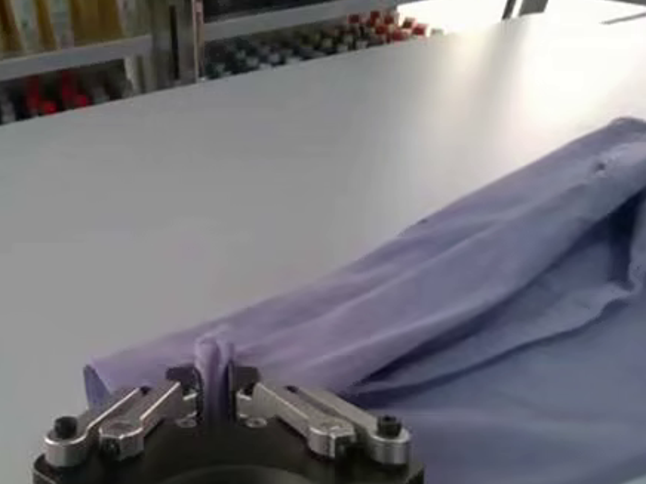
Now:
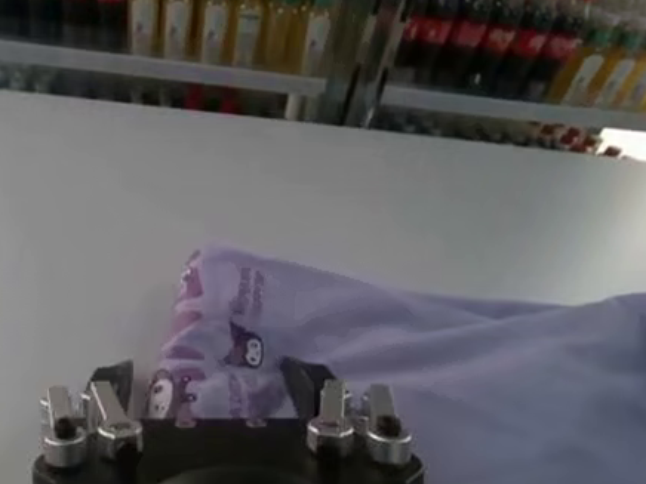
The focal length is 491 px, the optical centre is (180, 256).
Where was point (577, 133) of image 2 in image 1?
[377, 15]
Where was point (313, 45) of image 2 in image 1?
[126, 5]
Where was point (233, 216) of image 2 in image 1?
[99, 216]
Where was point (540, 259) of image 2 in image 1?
[356, 161]
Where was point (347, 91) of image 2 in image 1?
[171, 36]
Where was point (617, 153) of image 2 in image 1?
[415, 24]
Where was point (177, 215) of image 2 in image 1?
[49, 234]
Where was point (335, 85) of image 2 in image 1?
[159, 35]
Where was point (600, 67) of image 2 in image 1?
out of view
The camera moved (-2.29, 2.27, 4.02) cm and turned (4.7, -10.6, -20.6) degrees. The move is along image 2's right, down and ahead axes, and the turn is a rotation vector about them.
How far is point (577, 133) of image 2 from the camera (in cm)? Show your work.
In image 1: (377, 15)
Lens distortion: small
Corrected for the turn = (377, 15) rotated by (-4.7, 10.6, 20.6) degrees = (557, 145)
Shift in x = 557 - 577 = -20 px
Pixels from centre = 557 - 180 = 377 px
Depth = (focal length · move right - pixels from centre · move ahead) / shift = (491 · (-2.29) - 377 · 4.02) / (-20) = (-1124.39 - 1515.54) / (-20) = -2639.93 / (-20) = 132.0 cm
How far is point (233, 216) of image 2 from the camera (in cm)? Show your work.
In image 1: (99, 216)
Lens distortion: small
Corrected for the turn = (99, 216) rotated by (-4.7, 10.6, 20.6) degrees = (201, 246)
Shift in x = 201 - 233 = -32 px
Pixels from centre = 201 - 180 = 21 px
Depth = (focal length · move right - pixels from centre · move ahead) / shift = (491 · (-2.29) - 21 · 4.02) / (-32) = (-1124.39 - 84.42) / (-32) = -1208.81 / (-32) = 37.8 cm
